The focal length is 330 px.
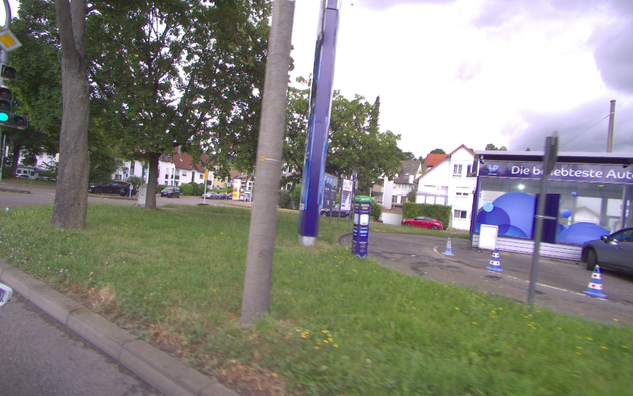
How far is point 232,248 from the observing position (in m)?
7.23

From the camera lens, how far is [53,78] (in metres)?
10.8

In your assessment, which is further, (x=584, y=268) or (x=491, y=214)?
(x=491, y=214)

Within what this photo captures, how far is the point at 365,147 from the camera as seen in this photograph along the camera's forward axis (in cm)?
2072

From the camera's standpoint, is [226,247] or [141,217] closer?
[226,247]

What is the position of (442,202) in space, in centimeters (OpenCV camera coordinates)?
(1510, -53, 3934)

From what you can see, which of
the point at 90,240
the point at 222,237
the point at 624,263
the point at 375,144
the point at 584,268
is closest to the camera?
the point at 90,240

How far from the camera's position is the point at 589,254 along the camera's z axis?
1129cm

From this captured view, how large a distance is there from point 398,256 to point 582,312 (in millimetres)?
4976

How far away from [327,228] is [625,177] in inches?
453

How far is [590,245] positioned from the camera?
11277 mm

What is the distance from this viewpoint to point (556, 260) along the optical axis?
510 inches

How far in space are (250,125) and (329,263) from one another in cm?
871

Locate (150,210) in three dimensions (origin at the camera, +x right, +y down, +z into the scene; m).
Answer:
(-6.92, 0.12, 13.43)

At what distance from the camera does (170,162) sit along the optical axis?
72.7 meters

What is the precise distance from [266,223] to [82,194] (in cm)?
596

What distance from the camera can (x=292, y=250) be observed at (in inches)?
303

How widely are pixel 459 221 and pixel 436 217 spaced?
7043 mm

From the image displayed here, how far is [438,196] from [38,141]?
137ft

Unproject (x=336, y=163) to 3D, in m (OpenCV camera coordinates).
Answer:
(1.14, -2.55, 20.09)

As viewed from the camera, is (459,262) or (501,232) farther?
(501,232)

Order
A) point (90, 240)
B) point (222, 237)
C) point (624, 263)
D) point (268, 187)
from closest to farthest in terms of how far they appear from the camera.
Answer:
point (268, 187), point (90, 240), point (222, 237), point (624, 263)

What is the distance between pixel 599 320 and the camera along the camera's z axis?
16.8 ft
